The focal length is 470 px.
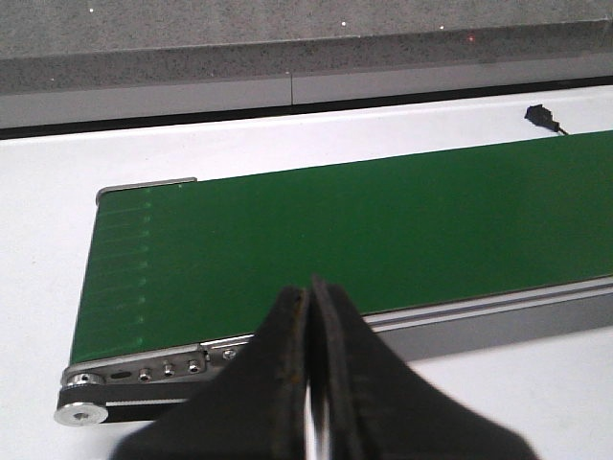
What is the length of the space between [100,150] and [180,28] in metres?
0.164

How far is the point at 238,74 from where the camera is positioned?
0.533m

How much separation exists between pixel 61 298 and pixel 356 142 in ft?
1.098

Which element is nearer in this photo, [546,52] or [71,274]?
[71,274]

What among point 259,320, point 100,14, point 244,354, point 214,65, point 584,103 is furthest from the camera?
point 584,103

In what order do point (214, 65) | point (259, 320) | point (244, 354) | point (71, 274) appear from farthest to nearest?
point (214, 65) → point (71, 274) → point (259, 320) → point (244, 354)

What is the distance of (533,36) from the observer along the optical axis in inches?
21.57

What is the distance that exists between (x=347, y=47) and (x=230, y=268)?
1.032ft

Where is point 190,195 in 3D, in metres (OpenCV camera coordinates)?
(-0.094, -0.010, 0.378)

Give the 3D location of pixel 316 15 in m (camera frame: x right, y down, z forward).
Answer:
(0.011, -0.226, 0.554)

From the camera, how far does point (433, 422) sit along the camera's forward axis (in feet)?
0.204

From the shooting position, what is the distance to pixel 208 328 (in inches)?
11.51

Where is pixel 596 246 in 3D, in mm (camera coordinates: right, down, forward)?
(206, 27, 337)

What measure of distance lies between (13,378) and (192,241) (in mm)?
162

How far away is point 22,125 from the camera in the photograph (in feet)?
1.794

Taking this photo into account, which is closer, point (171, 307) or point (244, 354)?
point (244, 354)

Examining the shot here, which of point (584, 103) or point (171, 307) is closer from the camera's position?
point (171, 307)

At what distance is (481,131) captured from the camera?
0.551m

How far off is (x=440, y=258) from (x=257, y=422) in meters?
0.287

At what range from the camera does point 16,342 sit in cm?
36.2

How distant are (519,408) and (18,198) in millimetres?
484

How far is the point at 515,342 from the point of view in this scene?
36.2 cm

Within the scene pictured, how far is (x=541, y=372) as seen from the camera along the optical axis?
1.130ft
